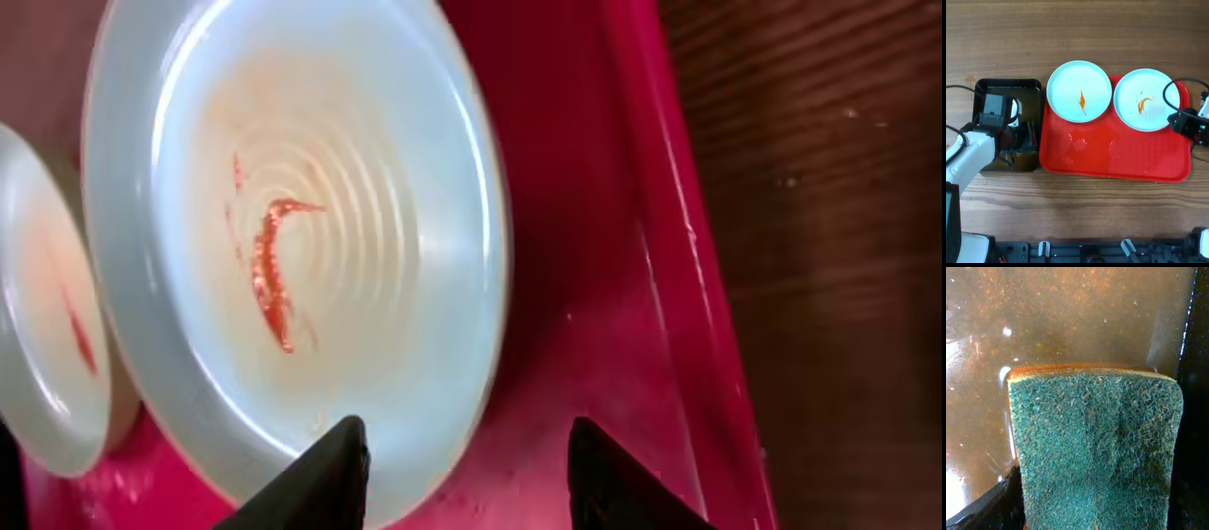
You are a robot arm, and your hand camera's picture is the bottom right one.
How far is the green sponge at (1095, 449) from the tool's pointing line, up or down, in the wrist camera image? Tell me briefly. It's 2.5 centimeters up.
